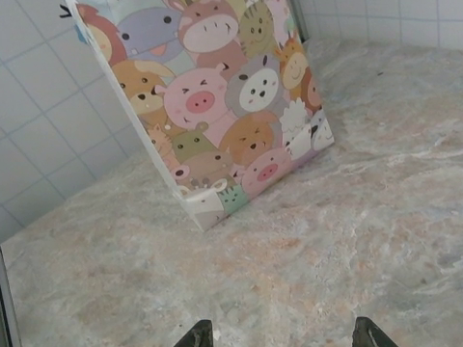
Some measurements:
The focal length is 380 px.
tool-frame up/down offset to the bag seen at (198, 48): 48 mm up
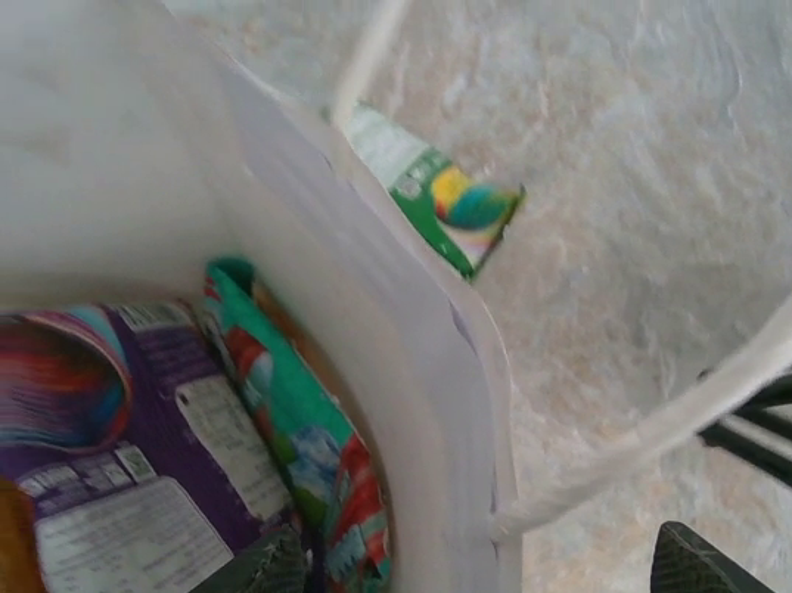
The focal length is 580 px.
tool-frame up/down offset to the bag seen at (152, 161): 47 mm up
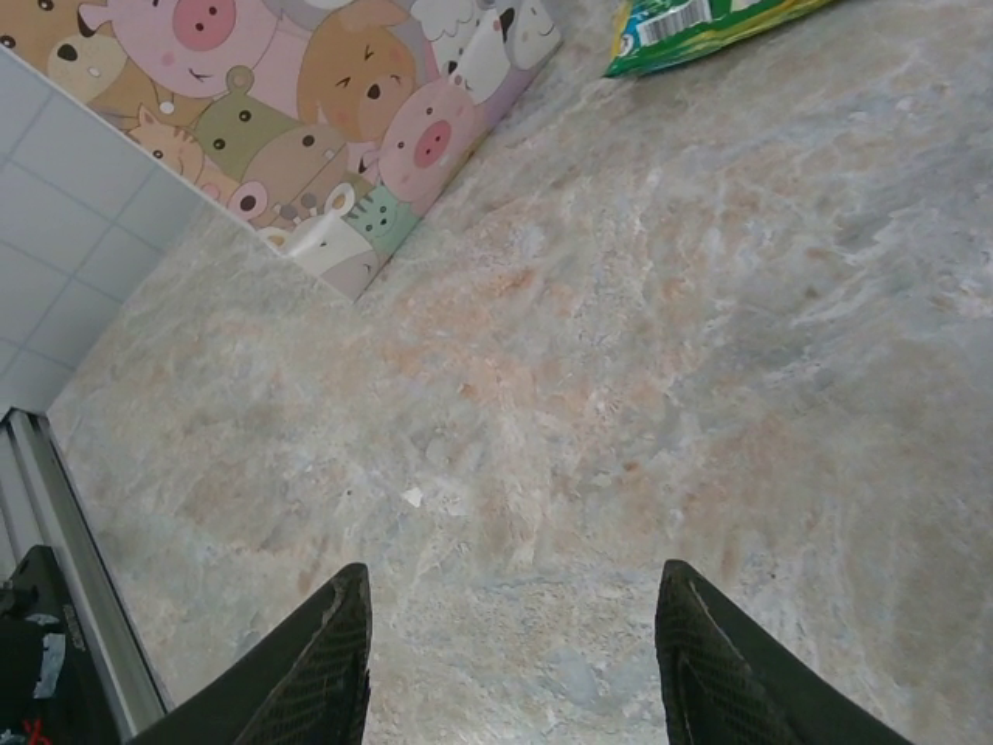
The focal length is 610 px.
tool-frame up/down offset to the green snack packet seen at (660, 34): 93 mm up
